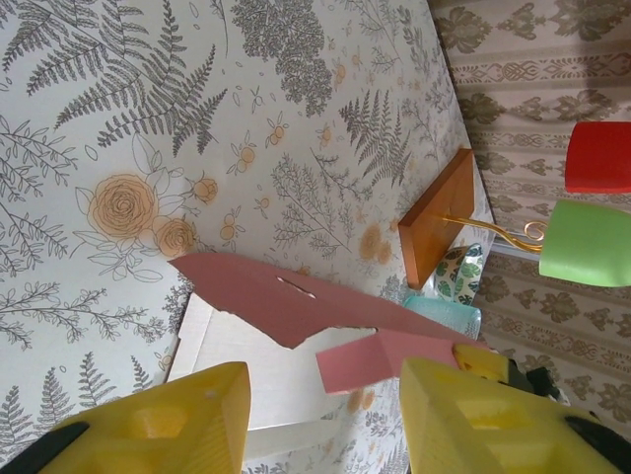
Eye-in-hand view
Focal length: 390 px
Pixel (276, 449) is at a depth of 40.3 cm.
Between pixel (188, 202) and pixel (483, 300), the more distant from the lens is pixel (483, 300).
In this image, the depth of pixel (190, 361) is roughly 29.5 cm.
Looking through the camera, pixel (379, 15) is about 38.2 cm away.
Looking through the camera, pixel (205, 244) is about 28.2 cm away.
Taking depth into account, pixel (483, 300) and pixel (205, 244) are 77.9 cm apart.
